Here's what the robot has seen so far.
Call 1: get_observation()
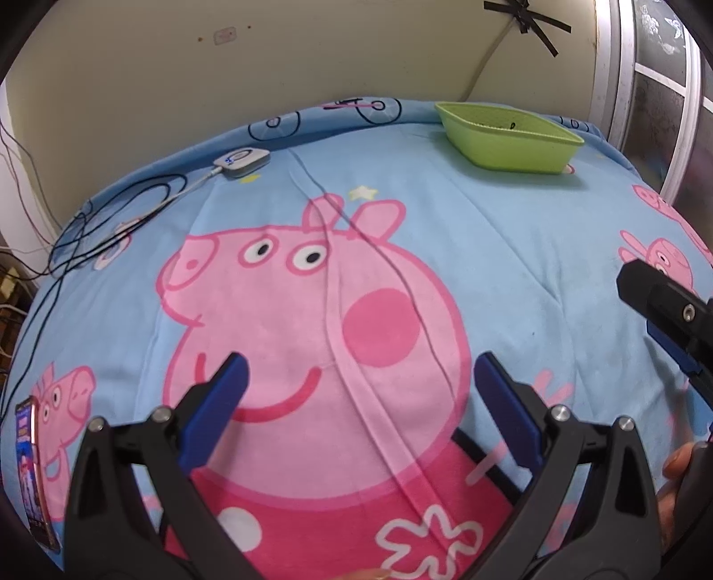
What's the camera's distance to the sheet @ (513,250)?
175mm
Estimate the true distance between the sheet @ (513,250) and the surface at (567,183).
185mm
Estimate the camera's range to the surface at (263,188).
271mm
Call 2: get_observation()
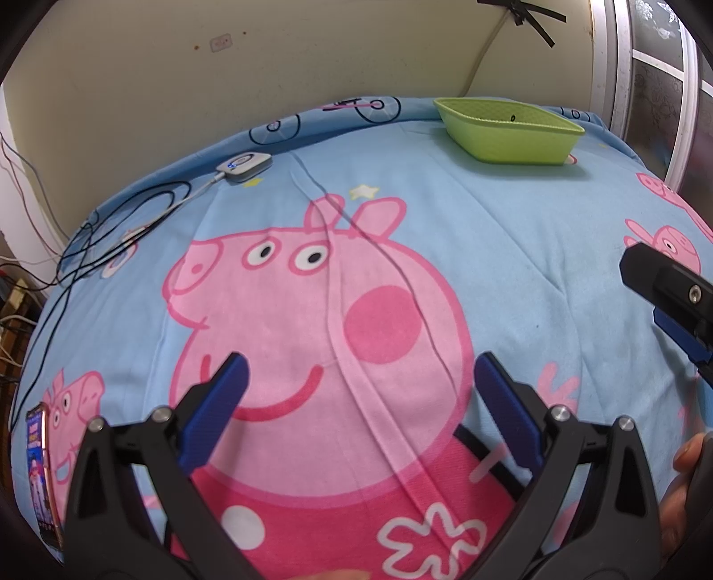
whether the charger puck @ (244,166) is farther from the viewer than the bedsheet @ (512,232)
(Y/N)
Y
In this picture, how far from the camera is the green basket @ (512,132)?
217mm
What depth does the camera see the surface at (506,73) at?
341mm
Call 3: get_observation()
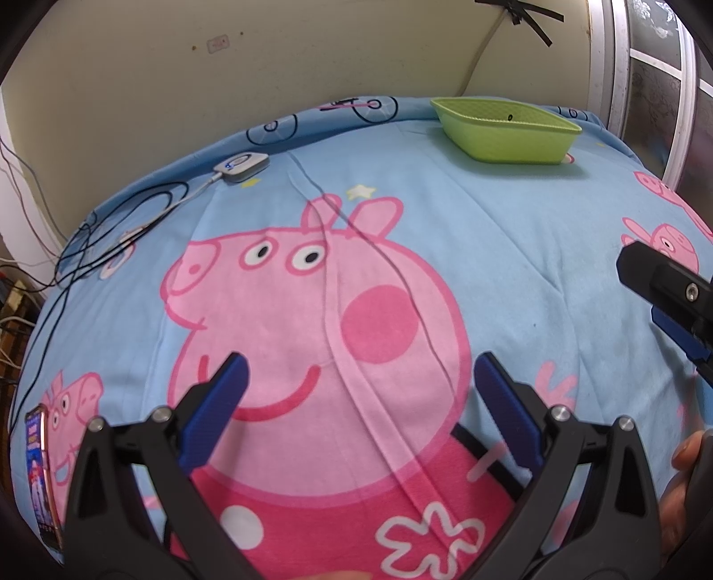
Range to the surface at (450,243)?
179mm
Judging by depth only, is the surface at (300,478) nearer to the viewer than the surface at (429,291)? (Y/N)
Y
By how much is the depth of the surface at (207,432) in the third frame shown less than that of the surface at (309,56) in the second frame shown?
231mm
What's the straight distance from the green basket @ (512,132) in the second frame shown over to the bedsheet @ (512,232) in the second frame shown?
129mm
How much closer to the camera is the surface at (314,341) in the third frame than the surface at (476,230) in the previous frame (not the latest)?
41mm
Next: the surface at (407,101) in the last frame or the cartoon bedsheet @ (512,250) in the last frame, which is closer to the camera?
the cartoon bedsheet @ (512,250) in the last frame
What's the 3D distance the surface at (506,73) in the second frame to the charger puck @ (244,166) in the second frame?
483mm
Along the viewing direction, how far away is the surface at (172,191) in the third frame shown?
353mm
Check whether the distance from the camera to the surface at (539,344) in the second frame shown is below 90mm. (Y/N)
N
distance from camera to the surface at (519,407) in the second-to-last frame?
71mm
